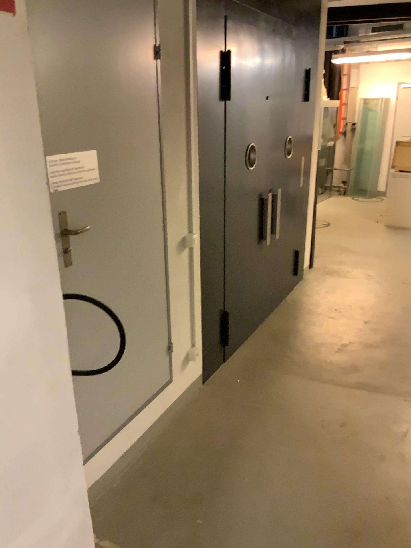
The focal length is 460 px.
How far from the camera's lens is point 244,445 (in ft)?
8.84

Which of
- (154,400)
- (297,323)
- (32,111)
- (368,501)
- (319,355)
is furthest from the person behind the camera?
(297,323)

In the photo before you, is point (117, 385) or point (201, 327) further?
point (201, 327)

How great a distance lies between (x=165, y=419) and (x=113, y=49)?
212 cm

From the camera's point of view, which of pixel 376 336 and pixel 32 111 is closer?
pixel 32 111

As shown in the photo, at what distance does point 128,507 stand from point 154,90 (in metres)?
2.07

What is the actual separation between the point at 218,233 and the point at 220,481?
1.59 m

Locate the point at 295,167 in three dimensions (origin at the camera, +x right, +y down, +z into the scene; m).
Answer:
(0.92, -1.02, 4.64)

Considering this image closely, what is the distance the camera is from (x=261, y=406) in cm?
305

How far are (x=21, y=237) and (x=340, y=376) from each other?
2.89 meters

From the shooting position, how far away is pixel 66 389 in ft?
4.12

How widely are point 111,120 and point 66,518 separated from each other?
1520 mm

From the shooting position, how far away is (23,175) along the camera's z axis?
102 centimetres

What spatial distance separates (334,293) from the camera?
4.91 metres

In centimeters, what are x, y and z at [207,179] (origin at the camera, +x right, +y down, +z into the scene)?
(2, -56, 293)

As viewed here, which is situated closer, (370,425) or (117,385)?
(117,385)

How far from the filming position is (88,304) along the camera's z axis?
6.66ft

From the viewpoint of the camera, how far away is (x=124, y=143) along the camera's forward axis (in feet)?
6.89

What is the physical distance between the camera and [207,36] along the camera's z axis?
2.66m

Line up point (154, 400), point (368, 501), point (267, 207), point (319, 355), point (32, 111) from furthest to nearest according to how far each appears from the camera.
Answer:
point (267, 207)
point (319, 355)
point (154, 400)
point (368, 501)
point (32, 111)

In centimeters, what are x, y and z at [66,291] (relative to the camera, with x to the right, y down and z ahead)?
(-58, 10, 191)

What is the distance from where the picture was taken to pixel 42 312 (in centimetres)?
113

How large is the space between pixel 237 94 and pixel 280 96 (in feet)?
3.07
